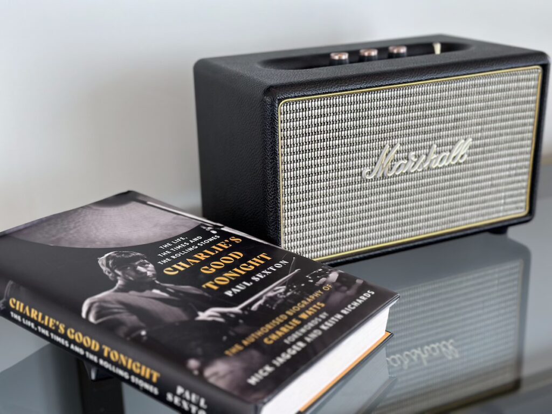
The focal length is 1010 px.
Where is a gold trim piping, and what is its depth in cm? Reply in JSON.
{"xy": [394, 87], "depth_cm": 107.9}
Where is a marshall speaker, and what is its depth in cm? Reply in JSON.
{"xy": [371, 143], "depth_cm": 108.7}
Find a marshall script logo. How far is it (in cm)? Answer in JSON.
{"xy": [416, 160], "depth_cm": 112.1}
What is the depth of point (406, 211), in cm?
113.9
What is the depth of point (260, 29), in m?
1.270
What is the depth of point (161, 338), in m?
0.876
